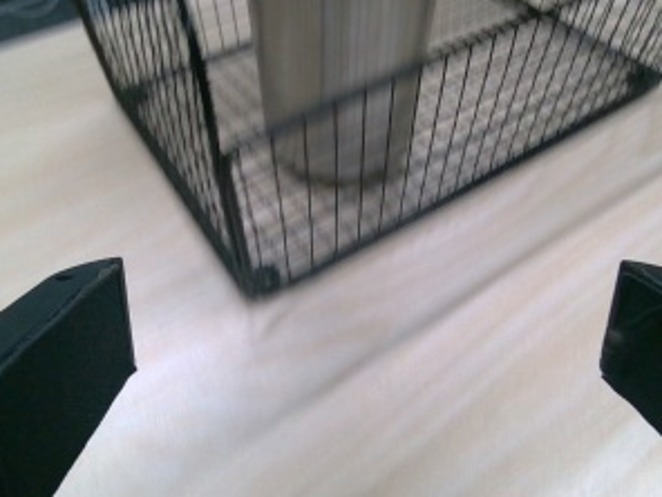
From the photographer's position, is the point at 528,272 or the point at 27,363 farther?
the point at 528,272

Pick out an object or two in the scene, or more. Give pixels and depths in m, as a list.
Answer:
- tumbler [341, 72]: 0.234 m

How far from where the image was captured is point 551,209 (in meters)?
0.28

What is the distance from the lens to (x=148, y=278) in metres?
0.25

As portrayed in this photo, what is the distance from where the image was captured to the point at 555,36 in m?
0.37

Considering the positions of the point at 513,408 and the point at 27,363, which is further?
the point at 513,408

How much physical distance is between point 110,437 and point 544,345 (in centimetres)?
19.7

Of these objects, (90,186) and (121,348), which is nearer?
(121,348)

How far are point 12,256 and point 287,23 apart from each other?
19.0 centimetres

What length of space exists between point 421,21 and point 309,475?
0.690 feet

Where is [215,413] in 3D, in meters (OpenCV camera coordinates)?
(-0.050, 0.071, 0.208)

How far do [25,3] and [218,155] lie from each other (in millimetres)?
1955

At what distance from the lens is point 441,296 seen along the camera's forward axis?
24.2 centimetres

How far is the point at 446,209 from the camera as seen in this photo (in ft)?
0.90

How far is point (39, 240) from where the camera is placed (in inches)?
10.43

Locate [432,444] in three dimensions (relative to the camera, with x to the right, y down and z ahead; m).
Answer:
(0.042, 0.081, 0.201)

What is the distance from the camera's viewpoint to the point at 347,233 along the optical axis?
262 mm

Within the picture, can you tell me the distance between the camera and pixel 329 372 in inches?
8.62
